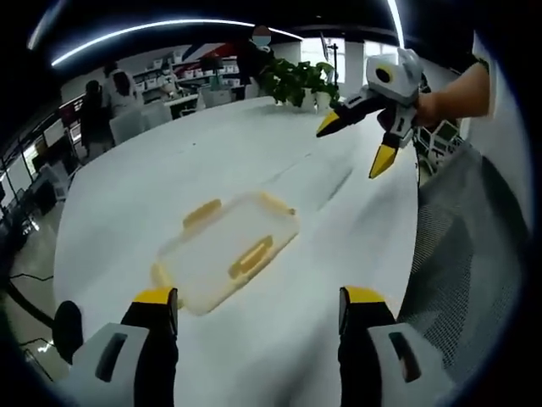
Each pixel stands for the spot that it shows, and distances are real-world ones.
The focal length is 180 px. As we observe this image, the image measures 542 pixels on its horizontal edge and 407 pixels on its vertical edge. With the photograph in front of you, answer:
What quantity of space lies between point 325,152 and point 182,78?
15.798ft

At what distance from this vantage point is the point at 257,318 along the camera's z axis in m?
0.151

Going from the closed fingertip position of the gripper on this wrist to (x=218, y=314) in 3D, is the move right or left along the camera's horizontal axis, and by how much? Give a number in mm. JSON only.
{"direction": "left", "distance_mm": 47}

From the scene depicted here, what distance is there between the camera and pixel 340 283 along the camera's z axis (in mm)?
173

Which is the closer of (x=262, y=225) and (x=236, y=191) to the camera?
(x=262, y=225)

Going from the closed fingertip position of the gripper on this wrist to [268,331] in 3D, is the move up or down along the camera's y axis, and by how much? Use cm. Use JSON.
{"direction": "down", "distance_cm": 6.9}

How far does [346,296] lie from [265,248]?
0.355 ft

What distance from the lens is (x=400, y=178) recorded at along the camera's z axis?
326 mm

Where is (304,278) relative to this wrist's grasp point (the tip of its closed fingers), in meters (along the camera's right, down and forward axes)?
(0.043, 0.030, 0.058)

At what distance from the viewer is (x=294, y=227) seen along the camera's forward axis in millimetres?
238

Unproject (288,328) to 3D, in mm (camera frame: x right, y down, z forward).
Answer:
(20, 117, 141)

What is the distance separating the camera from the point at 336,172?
0.343 metres

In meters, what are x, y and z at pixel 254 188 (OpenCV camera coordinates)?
(-0.023, -0.028, 0.309)

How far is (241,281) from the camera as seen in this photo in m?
0.177

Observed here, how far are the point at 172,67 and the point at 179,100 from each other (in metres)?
1.808

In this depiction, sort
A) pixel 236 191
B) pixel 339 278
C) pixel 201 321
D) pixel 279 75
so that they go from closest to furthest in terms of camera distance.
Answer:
pixel 201 321, pixel 339 278, pixel 236 191, pixel 279 75

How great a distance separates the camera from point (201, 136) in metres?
0.564

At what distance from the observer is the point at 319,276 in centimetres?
18.2

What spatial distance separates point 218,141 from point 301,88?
49.6cm

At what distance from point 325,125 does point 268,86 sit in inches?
26.24

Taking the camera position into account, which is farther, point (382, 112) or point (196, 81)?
point (196, 81)

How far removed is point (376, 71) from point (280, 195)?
249mm

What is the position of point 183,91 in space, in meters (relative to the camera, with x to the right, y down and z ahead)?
(-2.132, -2.884, 3.511)

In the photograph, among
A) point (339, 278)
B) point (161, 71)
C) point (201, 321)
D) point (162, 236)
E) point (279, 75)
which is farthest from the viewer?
point (161, 71)

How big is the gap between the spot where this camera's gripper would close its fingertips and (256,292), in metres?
0.064

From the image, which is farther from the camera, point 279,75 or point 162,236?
point 279,75

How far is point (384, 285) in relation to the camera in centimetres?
16.2
